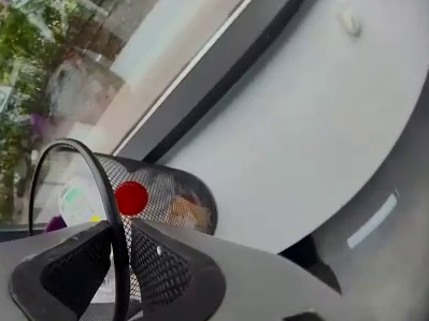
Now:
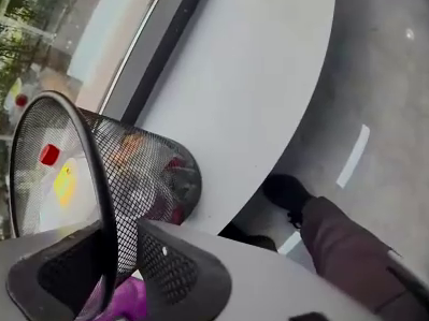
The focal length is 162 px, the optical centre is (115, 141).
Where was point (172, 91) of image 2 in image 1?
[225, 123]
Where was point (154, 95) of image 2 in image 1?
[204, 118]
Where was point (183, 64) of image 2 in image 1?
[247, 97]
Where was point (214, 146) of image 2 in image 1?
[247, 199]
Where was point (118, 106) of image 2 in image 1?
[163, 120]
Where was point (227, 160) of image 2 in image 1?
[254, 218]
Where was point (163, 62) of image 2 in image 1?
[226, 87]
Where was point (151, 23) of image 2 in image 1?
[225, 37]
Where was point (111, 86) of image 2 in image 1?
[161, 94]
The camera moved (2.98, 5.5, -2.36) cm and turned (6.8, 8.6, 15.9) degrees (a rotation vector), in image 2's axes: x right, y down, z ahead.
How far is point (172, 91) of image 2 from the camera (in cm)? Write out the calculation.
Same point in image 1: (225, 123)
Lens distortion: too large to triangulate
Depth ≈ 32.0 cm
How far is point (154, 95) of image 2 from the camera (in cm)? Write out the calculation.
Same point in image 1: (204, 118)
Lens distortion: too large to triangulate
Depth ≈ 35.0 cm
